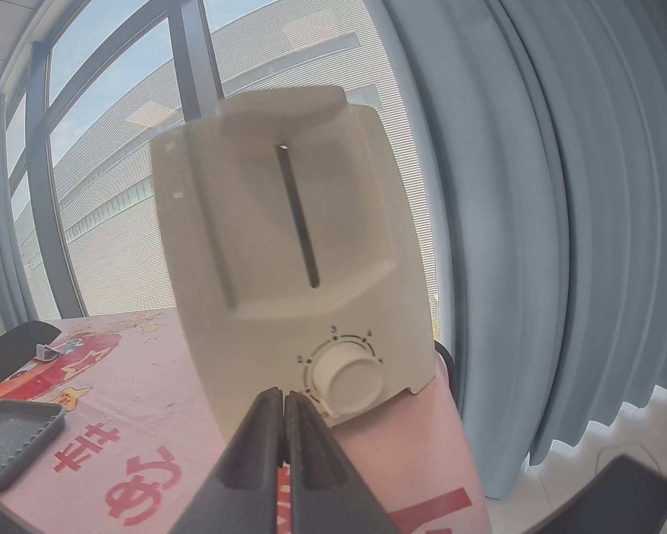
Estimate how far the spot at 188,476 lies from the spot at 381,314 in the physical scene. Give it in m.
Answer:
I get 0.129m.
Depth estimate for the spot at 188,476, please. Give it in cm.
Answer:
Roughly 8.8cm.
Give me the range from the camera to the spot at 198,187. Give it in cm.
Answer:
That's 8.4cm.
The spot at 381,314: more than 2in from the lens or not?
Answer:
Yes.
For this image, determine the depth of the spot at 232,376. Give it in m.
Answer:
0.090m, roughly.
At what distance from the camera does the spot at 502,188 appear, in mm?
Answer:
Somewhere near 409mm.
